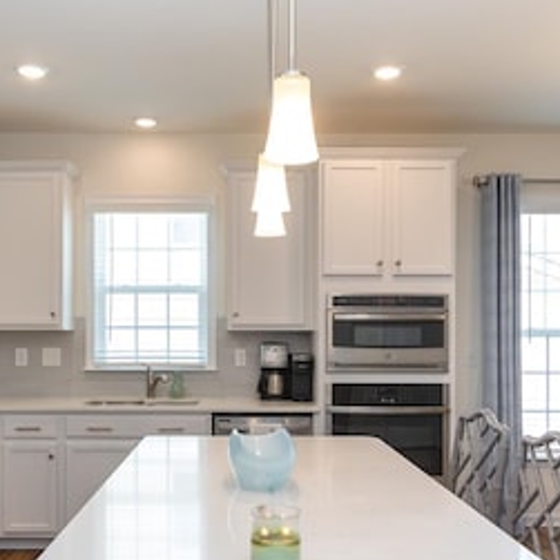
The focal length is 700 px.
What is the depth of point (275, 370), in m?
4.42
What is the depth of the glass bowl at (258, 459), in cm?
190.9
